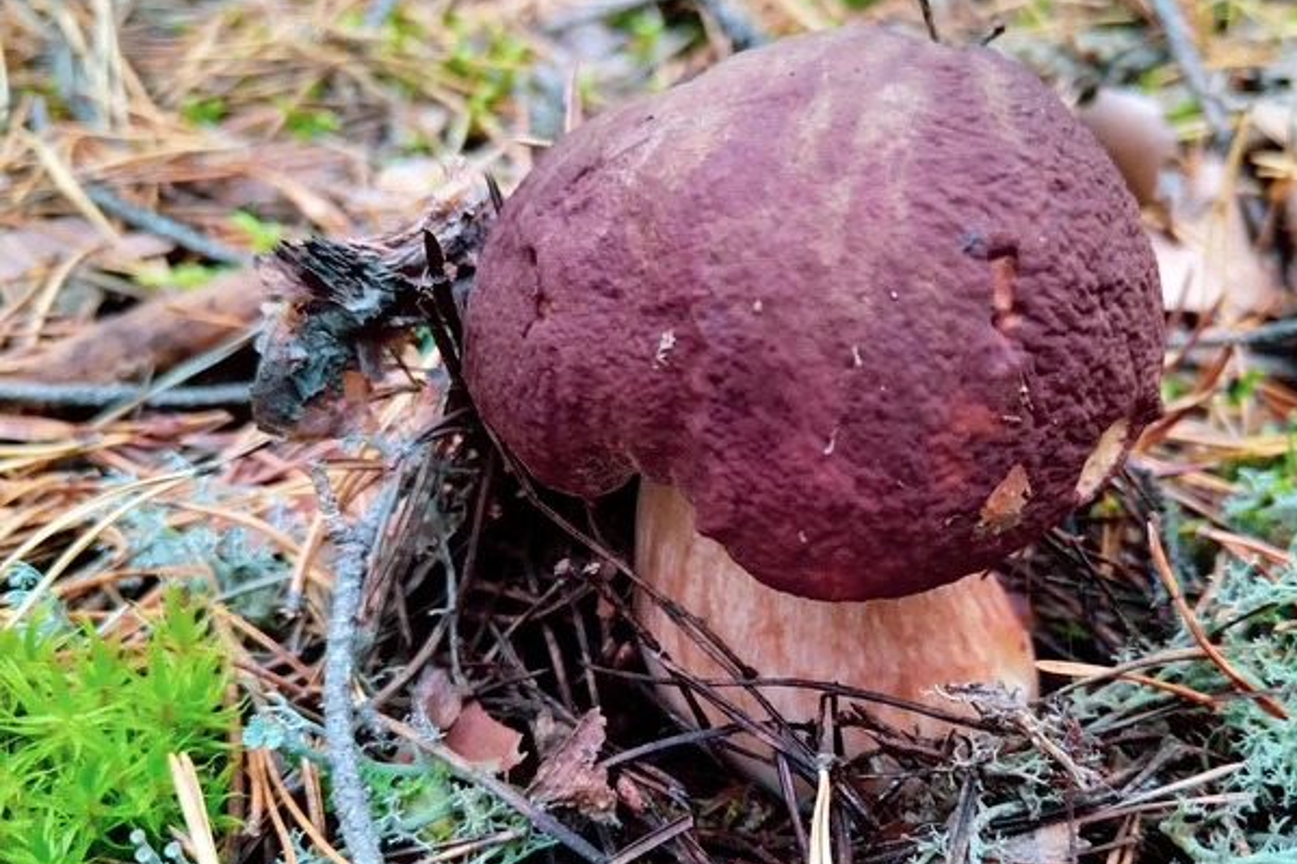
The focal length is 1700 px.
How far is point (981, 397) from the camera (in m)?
0.213
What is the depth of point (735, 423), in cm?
21.5
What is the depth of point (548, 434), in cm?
23.2
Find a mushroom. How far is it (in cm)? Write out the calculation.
Pixel: (828, 351)
Edge pixels: (607, 118), (1036, 683)
Apparent size = sqrt((1036 - 607)^2 + (683 - 118)^2) = 709 px
True size: about 9.1 cm
Depth = focal length * true size / apparent size = 1700 * 9.1 / 709 = 21.8 cm
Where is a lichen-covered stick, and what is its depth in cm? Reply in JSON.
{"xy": [358, 795], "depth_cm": 23.2}
